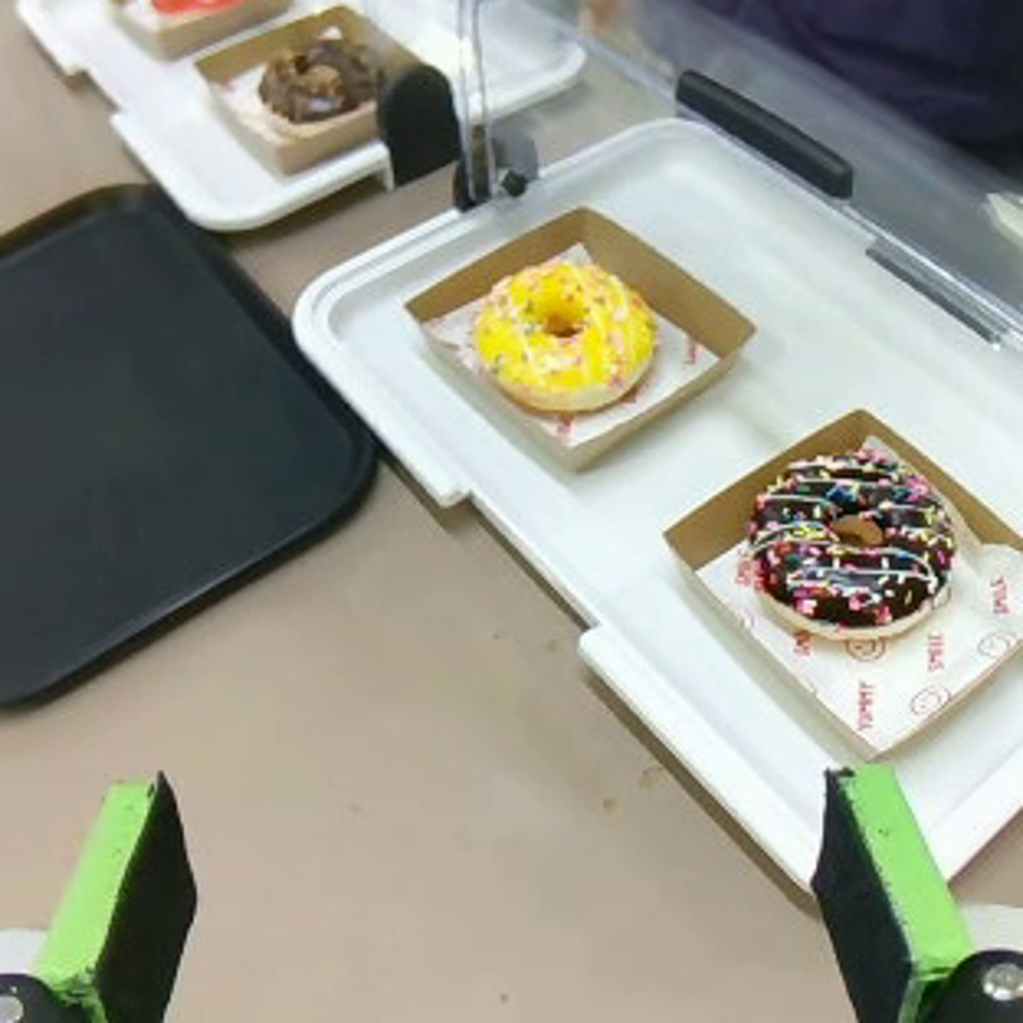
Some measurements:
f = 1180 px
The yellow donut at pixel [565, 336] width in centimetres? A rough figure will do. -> 9 centimetres.
